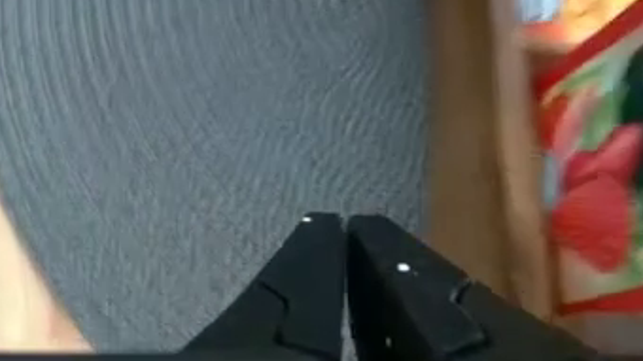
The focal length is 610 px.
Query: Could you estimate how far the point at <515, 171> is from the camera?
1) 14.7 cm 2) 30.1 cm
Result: 1
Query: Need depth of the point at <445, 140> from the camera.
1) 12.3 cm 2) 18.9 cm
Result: 2
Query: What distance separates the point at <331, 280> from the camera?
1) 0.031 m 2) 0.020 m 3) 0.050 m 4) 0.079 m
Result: 4
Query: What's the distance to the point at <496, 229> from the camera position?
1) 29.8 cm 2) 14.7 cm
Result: 2
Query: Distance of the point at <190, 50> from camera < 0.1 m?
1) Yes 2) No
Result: 2
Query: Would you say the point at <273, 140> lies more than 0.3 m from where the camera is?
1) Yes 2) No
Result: 2
